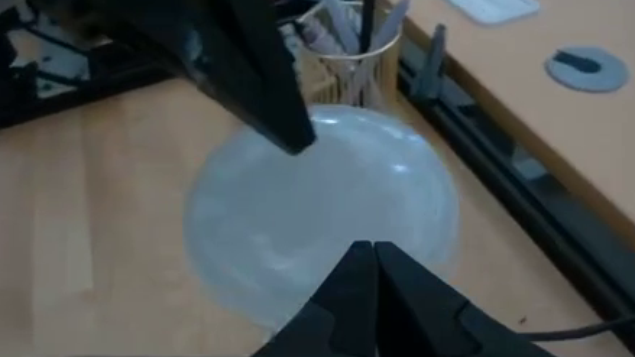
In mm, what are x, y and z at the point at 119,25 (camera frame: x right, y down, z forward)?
(-61, -47, 144)

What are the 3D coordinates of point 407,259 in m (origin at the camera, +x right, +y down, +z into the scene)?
(0.018, 0.016, 0.093)

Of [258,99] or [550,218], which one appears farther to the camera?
[550,218]

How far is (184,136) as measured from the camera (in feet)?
1.437

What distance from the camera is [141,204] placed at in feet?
1.270

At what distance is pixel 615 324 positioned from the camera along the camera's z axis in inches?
10.84

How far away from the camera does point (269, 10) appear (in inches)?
5.60

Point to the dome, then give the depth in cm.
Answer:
[321, 211], 16.5 cm

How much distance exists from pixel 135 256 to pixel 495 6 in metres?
0.469

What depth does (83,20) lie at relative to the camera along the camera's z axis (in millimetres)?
141

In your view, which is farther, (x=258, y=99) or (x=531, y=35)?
(x=531, y=35)

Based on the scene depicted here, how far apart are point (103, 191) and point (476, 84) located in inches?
14.05

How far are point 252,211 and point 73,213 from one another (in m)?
0.285

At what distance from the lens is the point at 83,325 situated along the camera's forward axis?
319 millimetres

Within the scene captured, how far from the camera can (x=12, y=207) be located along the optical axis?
1.303 feet

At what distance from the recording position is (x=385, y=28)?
348 mm

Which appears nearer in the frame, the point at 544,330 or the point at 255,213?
the point at 255,213

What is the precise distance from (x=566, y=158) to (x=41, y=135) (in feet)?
1.570
